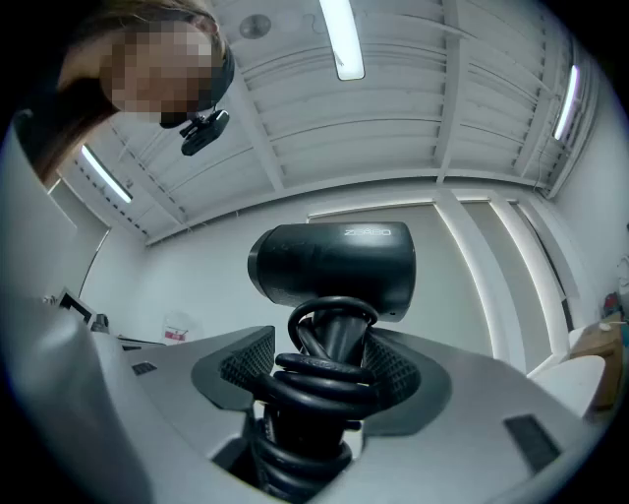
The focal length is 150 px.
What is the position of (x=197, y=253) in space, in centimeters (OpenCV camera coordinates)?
(-181.9, 1.5, 190.3)

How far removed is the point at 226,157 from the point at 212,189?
57.3cm

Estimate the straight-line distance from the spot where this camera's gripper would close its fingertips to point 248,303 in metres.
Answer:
1.420

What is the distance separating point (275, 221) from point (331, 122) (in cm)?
125.6

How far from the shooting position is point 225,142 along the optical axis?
126.6 centimetres

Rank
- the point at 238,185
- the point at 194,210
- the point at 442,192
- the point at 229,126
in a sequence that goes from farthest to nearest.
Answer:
the point at 194,210
the point at 238,185
the point at 442,192
the point at 229,126

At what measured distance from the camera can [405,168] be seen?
55.31 inches

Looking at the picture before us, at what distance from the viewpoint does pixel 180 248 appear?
83.99 inches

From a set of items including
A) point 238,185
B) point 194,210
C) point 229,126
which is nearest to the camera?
point 229,126

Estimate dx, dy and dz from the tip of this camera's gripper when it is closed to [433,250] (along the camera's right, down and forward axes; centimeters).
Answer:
(116.1, -7.2, 112.6)

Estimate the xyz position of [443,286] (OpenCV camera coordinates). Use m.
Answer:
(1.106, 0.299, 1.037)

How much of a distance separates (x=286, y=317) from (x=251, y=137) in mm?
1674

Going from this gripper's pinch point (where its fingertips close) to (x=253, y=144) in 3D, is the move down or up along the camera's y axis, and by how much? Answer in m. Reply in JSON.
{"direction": "up", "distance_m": 1.108}

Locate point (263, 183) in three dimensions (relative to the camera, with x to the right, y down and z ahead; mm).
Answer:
(-677, -889, 1752)

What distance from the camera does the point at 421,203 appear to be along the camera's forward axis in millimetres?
1542

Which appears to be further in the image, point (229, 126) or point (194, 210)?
point (194, 210)

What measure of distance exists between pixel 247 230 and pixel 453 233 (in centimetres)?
244.0

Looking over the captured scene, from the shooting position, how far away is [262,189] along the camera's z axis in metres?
1.774

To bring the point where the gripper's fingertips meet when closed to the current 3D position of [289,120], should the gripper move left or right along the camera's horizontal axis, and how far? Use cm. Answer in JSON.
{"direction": "left", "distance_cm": 25.9}

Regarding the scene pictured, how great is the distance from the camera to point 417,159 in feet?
4.739

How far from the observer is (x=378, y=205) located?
1.644 metres

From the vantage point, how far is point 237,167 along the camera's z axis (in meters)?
1.544

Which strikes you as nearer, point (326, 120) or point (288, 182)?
point (326, 120)

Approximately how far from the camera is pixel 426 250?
4.115 feet

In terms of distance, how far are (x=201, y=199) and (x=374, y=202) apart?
2.469 meters

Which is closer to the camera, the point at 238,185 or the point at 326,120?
the point at 326,120

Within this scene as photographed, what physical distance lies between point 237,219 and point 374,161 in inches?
78.81
